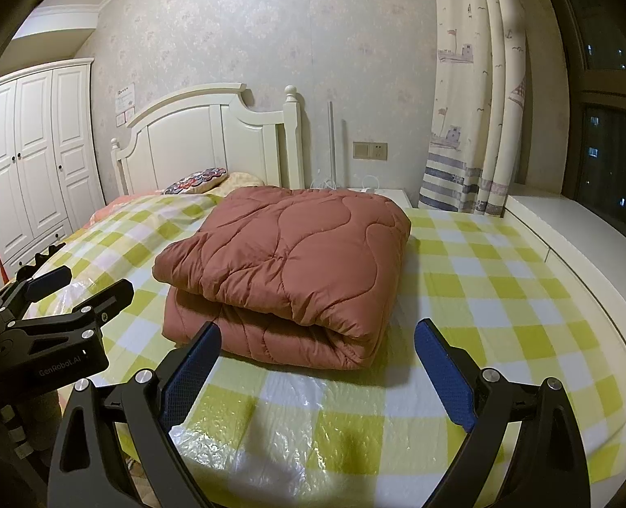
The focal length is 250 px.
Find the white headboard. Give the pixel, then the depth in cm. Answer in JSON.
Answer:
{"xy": [203, 138], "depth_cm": 128.8}

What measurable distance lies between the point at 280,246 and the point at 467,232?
1.408ft

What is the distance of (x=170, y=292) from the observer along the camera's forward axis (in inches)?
11.06

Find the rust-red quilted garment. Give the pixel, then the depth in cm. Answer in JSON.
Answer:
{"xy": [285, 268], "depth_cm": 21.5}

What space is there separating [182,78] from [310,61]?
0.838m

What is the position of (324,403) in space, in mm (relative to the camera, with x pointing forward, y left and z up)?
(200, -10, -136)

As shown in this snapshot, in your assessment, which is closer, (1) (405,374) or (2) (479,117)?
(1) (405,374)

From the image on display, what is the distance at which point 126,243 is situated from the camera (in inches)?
17.65

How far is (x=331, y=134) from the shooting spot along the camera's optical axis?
1191mm

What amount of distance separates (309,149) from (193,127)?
0.740m

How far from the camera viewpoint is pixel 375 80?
1008 mm

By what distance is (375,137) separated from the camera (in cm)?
115.6

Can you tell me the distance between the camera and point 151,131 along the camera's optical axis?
1312 mm

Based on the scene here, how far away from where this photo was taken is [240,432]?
6.85 inches

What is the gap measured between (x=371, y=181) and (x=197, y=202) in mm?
914

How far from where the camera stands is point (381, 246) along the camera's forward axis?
0.251 meters

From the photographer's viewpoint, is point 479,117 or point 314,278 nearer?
point 314,278

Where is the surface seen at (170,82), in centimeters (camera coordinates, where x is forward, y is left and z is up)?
(117.2, 94.8, 113.1)
